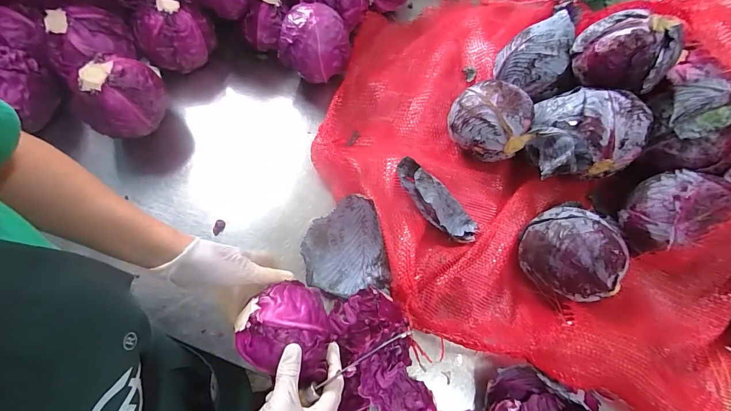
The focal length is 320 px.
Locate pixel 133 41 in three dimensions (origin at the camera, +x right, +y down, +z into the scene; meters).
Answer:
(-0.354, -0.250, 0.491)

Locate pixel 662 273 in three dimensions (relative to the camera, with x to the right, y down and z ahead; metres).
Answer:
(0.368, 0.085, 0.400)

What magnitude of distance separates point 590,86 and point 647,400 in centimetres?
38.2

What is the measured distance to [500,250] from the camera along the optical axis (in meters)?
0.429

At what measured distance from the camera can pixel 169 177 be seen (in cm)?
48.8

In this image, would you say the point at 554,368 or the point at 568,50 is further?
the point at 568,50

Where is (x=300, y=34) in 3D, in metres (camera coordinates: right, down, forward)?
(-0.098, -0.256, 0.483)

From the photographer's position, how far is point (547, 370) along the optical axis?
0.355 meters

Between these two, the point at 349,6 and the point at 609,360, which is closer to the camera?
the point at 609,360

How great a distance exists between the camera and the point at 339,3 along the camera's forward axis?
0.534 metres

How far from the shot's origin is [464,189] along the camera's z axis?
0.483 meters

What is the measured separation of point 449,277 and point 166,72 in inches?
22.31

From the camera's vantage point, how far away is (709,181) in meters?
0.373

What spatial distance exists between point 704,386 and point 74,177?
695mm

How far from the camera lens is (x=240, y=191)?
0.734m

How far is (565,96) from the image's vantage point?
44.7 centimetres

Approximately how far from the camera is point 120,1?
0.481m

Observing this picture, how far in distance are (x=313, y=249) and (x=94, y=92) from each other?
13.48 inches

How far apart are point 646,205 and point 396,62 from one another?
43.8 cm

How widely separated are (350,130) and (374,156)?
0.074 meters

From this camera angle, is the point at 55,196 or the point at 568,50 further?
the point at 568,50

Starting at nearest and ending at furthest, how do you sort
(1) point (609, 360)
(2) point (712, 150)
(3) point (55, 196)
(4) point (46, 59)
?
(3) point (55, 196) → (1) point (609, 360) → (2) point (712, 150) → (4) point (46, 59)

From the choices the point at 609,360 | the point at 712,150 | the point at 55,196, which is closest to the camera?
the point at 55,196
